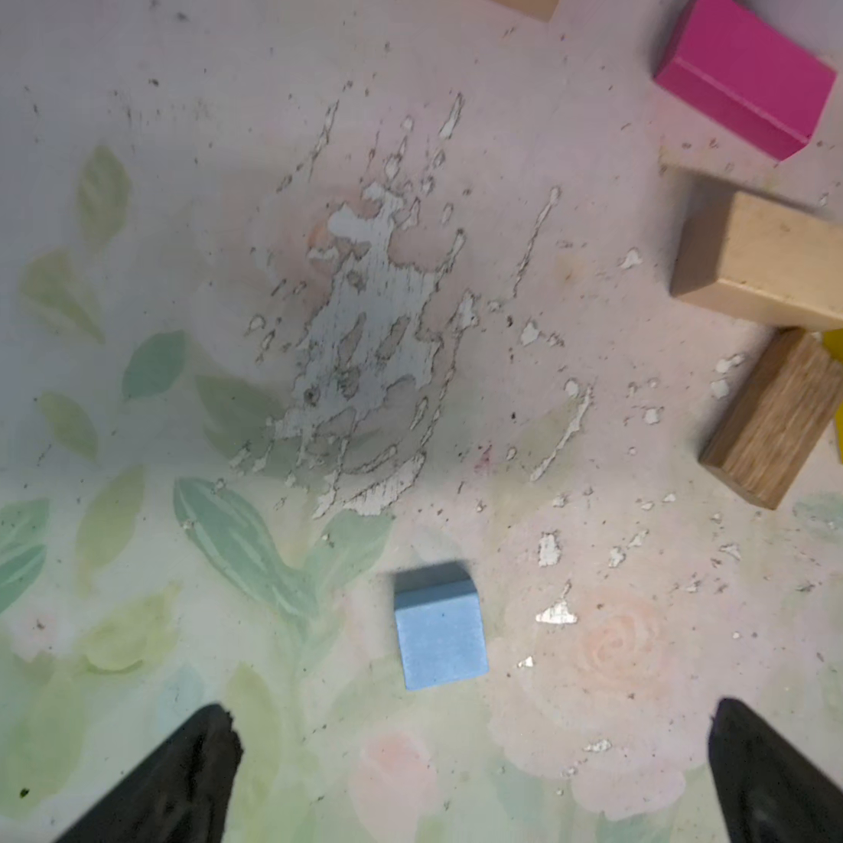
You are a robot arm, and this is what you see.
What width must the gripper clear to close on the blue block at (x=437, y=615), in centimetres? A rough figure will do. -> approximately 3 centimetres
What's the depth of the blue block at (x=437, y=615) in this frame, in centimetres? A rough figure will do. -> approximately 18 centimetres
